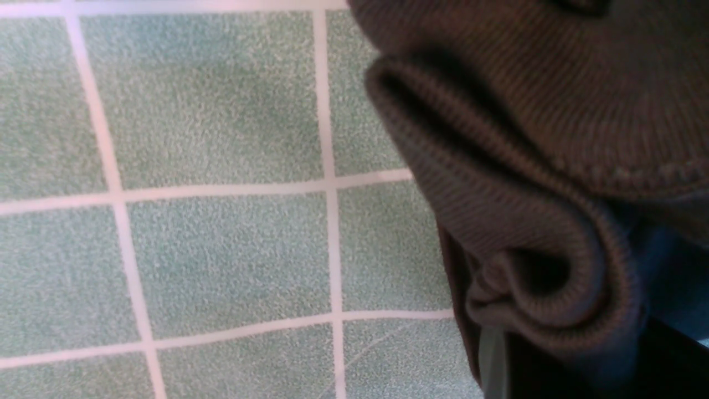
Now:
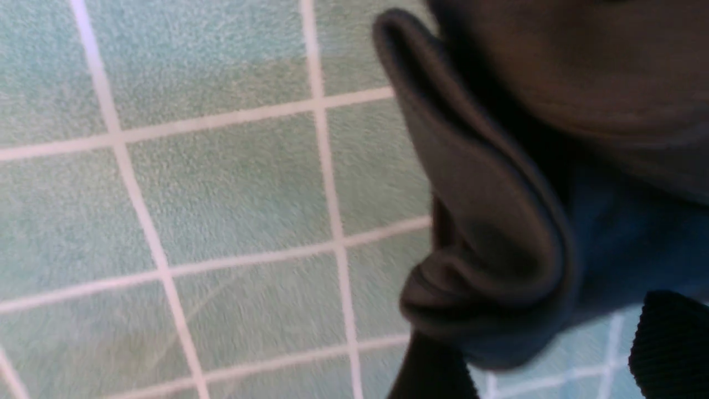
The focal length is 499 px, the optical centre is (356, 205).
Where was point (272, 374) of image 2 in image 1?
out of view
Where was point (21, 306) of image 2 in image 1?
[195, 340]
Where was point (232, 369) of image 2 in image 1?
out of view
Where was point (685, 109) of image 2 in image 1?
on the gripper
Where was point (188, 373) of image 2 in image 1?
out of view
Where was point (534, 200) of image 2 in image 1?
moved
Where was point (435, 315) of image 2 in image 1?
on the gripper
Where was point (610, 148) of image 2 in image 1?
on the gripper
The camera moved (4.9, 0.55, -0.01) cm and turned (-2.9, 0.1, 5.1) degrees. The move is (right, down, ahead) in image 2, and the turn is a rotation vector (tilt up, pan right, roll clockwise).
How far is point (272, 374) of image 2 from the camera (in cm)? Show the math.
Match in image 1: out of view, so can't triangulate
Depth ≈ 16.0 cm
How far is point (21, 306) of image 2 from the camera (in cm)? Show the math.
Match in image 1: (195, 340)
Lens distortion: small
Corrected for the turn = (195, 340) rotated by (2.9, -0.1, -5.1) degrees = (208, 327)
Shift in x = 208 - 21 = 187 px
Pixels from centre = 208 - 356 = -148 px
Depth = (focal length * move right - pixels from centre * move ahead) / shift = (499 * 4.9 - (-148) * (-0.01)) / 187 = (2445.1 - 1.48) / 187 = 2443.62 / 187 = 13.1 cm
